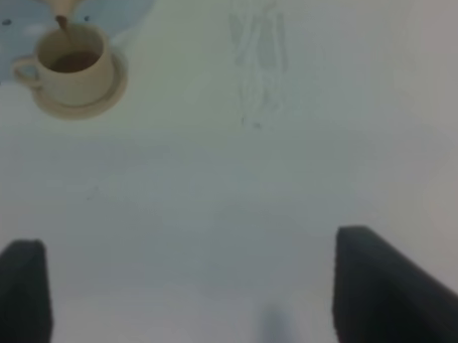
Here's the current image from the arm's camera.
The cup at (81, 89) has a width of 7 centimetres.
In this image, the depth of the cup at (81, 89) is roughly 44 centimetres.
